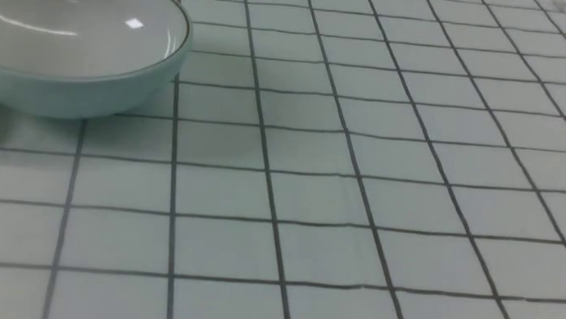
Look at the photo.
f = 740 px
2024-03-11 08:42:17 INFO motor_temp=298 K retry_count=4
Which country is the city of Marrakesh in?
Marrakesh is in Morocco.
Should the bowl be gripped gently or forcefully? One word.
Gently
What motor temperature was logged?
298 K
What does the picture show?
A bowl with a pale blue-green outside and a white inside sits at the upper left of a white surface with dark grid lines.
which one is more distant the bowl at pixel column 61, row 40 or the surface at column 11, row 141
bowl at pixel column 61, row 40
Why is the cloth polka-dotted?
It isn't; it has a grid pattern.
